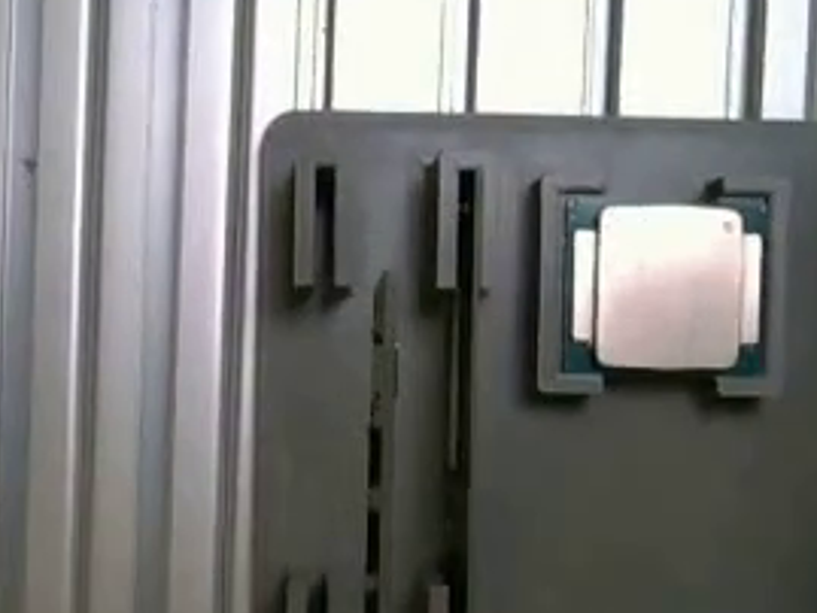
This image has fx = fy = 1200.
Quick check: the square silver processor chip wider than 2.6 inches? no
Quick one: depth of the square silver processor chip (inches)? Tell me briefly. Roughly 12.1 inches.
